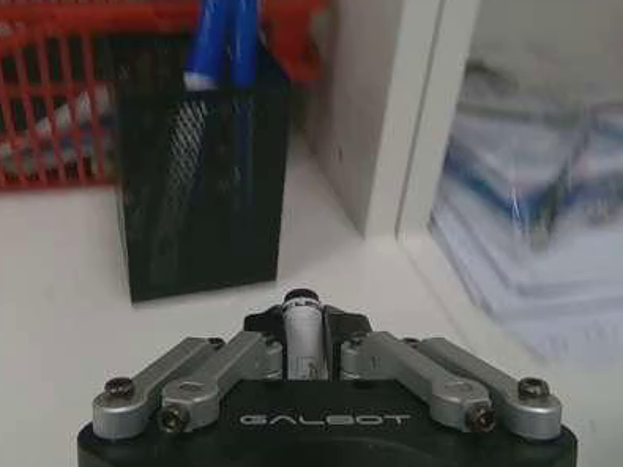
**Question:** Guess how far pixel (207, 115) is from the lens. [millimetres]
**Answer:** Approximately 245 millimetres.

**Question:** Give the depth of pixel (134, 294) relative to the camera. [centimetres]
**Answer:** Estimated at 28.6 centimetres.

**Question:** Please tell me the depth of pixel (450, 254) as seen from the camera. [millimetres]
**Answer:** Looks like 339 millimetres.

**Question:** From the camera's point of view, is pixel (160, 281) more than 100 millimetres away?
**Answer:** yes

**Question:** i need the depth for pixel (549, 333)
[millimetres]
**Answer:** I'd estimate 303 millimetres.

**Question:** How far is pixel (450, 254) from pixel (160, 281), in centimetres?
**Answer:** approx 15.4 centimetres

